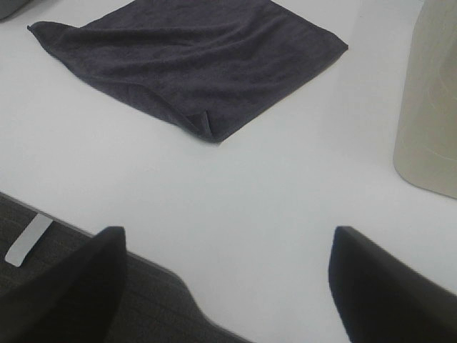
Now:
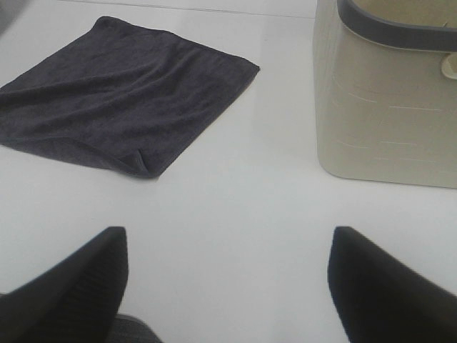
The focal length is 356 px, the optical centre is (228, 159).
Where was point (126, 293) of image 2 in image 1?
[172, 248]
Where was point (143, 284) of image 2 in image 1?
[188, 243]
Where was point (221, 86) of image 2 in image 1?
[302, 59]
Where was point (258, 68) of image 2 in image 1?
[347, 47]
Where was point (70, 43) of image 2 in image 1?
out of view
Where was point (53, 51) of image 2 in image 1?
out of view
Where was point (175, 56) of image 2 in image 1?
[260, 19]
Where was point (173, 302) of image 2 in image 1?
[214, 269]
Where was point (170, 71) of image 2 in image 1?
[252, 35]
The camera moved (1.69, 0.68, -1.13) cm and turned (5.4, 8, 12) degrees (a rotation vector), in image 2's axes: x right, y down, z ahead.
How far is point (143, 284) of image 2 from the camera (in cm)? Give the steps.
In image 1: (188, 243)
Lens distortion: small
With the camera's turn undone = (188, 243) rotated by (-5.4, -8, -12) degrees = (158, 294)
Shift in x = 158 − 143 = 15 px
Pixels from centre = 158 − 228 = -70 px
Depth = (focal length × move right − pixels from centre × move ahead) / shift = (356 × 1.69 − (-70) × (-1.13)) / 15 = (601.64 − 79.1) / 15 = 522.54 / 15 = 34.8 cm
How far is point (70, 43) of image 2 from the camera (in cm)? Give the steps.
In image 1: out of view, so can't triangulate
Estimated depth ≈ 61.7 cm
